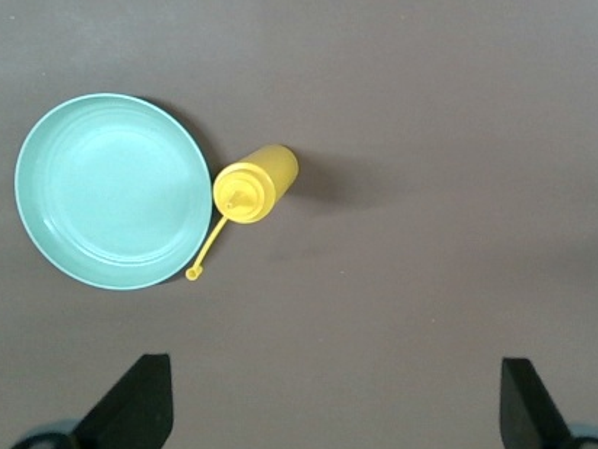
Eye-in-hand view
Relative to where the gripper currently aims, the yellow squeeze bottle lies 79 mm left and 16 mm up.
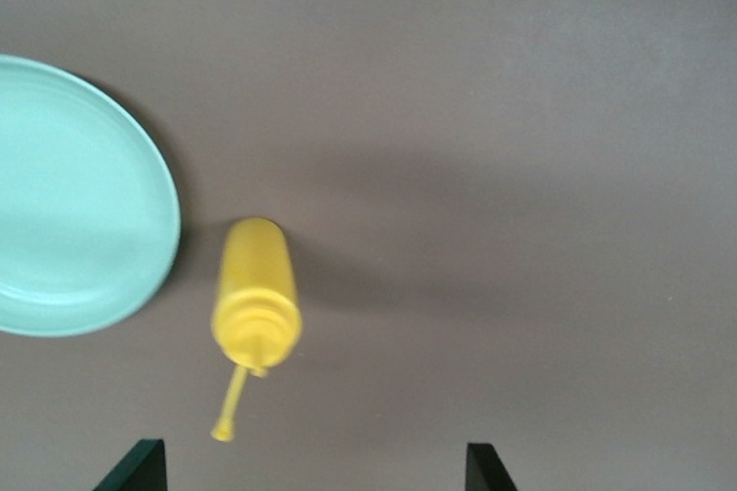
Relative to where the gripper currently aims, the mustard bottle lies 42 mm left and 29 mm up.
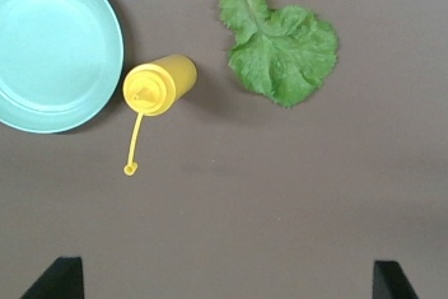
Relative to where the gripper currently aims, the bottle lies 81 mm left and 30 mm up.
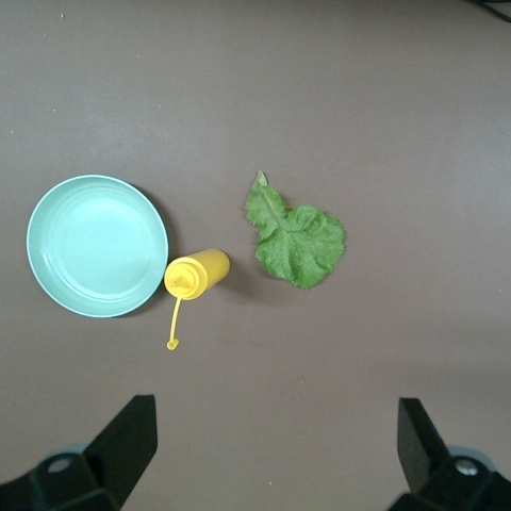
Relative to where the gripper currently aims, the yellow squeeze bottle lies 106 mm left and 8 mm up.
